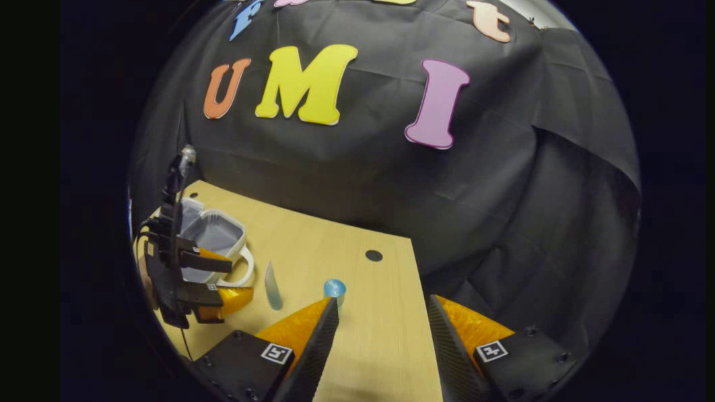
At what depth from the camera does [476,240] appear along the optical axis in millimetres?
811

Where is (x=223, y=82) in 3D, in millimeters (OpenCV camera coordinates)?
(-540, -546, 633)

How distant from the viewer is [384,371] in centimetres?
30.6

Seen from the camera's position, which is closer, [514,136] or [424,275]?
[514,136]

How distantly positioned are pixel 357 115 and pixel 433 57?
0.340 m

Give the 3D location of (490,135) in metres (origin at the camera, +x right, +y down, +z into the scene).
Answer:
(0.446, -0.271, 0.633)

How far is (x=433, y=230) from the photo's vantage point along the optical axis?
808mm

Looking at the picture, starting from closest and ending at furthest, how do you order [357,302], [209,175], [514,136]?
[357,302]
[514,136]
[209,175]

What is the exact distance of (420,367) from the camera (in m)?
0.316

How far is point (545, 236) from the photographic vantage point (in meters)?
0.566

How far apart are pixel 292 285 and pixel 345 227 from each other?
1.142 ft

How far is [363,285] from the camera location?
0.545m

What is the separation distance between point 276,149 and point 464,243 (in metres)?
0.841

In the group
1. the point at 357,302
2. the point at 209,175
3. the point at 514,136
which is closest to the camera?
the point at 357,302

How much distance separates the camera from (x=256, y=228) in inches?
26.94

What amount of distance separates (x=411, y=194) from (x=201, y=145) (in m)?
0.871

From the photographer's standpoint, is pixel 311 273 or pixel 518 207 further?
pixel 518 207

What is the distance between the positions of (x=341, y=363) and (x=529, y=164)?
916 mm

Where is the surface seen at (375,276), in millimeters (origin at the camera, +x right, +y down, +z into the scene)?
(48, 238, 586)

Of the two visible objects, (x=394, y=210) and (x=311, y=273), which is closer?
(x=311, y=273)

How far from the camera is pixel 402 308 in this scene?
484mm

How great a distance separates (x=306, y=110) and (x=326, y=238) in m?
0.483

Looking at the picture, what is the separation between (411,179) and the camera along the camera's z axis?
0.725 m
